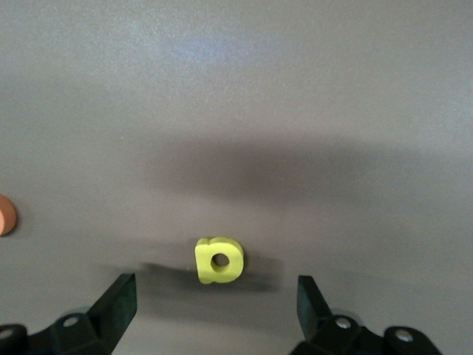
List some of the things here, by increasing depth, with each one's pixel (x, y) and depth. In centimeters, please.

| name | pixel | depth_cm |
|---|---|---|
| orange round object | [8, 216] | 15.1 |
| yellow letter a | [208, 271] | 15.5 |

